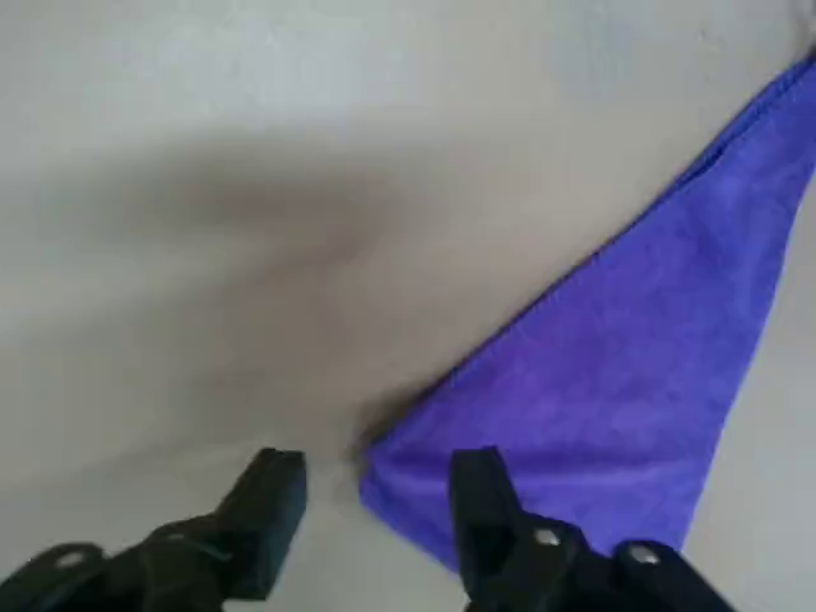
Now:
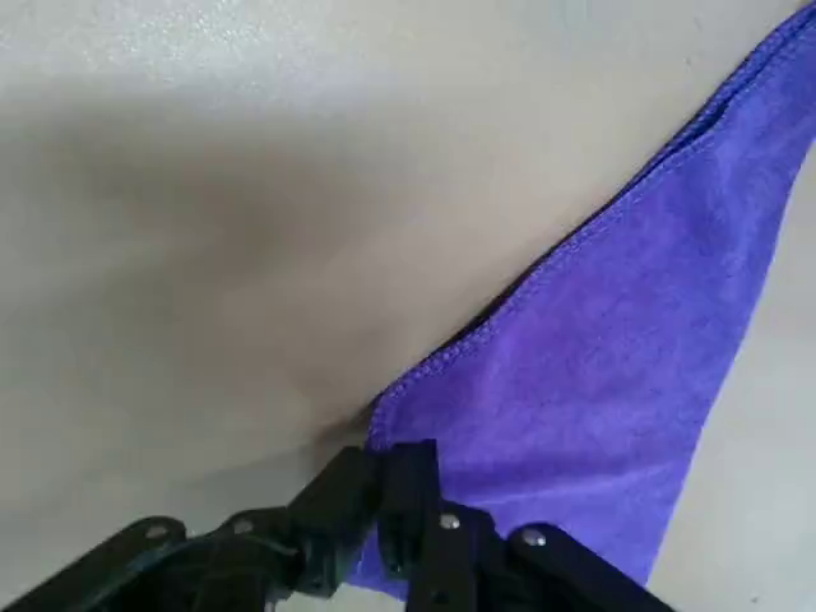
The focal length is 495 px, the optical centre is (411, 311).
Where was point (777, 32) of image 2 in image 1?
[772, 85]
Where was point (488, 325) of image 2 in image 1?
[514, 332]
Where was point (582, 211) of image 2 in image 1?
[600, 235]
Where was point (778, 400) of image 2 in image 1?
[796, 412]
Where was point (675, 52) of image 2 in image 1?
[679, 105]
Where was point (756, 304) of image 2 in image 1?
[767, 319]
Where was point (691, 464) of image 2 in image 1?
[710, 467]
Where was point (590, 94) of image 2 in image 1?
[606, 141]
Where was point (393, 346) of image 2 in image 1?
[440, 342]
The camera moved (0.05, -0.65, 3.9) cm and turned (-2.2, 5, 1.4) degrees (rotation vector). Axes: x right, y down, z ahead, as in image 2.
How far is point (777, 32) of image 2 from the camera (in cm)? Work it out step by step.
In image 1: (772, 85)
Lens distortion: small
Without the rotation = (772, 85) rotated by (2.2, -5, -1.4) degrees = (710, 67)
Disparity in x = 710 - 777 = -67 px
Pixels from centre = 710 - 411 = 299 px
Depth = (focal length · move right - pixels from centre · move ahead) / disparity = (495 · 0.05 - 299 · 3.9) / (-67) = (24.75 - 1166.1) / (-67) = -1141.35 / (-67) = 17.0 cm
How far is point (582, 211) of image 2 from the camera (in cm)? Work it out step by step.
In image 1: (600, 235)
Lens distortion: small
Without the rotation = (600, 235) rotated by (2.2, -5, -1.4) degrees = (551, 214)
Disparity in x = 551 - 582 = -31 px
Pixels from centre = 551 - 411 = 140 px
Depth = (focal length · move right - pixels from centre · move ahead) / disparity = (495 · 0.05 - 140 · 3.9) / (-31) = (24.75 - 546) / (-31) = -521.25 / (-31) = 16.8 cm
